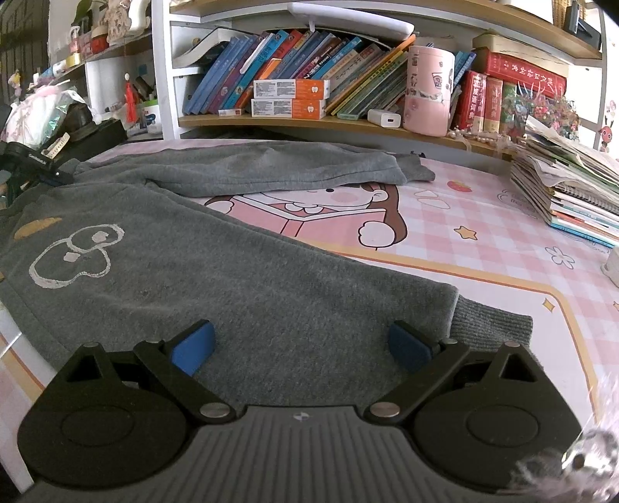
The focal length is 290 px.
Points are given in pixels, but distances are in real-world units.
Distance (pixel column 145, row 325, pixel column 342, row 242): 15.9 centimetres.
Distance (pixel column 116, row 97, pixel column 305, row 281): 102.9 centimetres.
Distance (pixel column 311, row 302, pixel column 448, row 383): 9.7 centimetres.
pixel column 311, row 302 depth value: 15.8 centimetres.
pixel column 342, row 242 camera depth: 23.3 centimetres.
pixel column 448, row 383 observed depth: 6.8 centimetres.
pixel column 116, row 97 depth beyond pixel column 63, row 338: 61.7 centimetres.
far object pixel column 305, row 281 vs pixel column 145, row 325: Pixel column 305, row 281.
